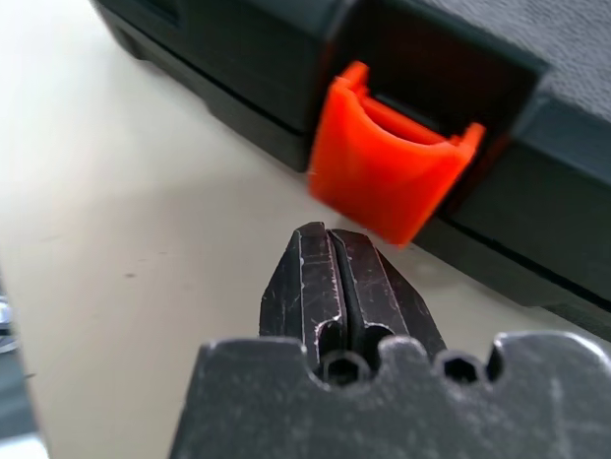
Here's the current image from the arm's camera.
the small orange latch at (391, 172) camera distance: 0.071 m
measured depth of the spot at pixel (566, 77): 0.063 m
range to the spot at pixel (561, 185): 0.064 m
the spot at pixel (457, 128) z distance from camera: 0.076 m
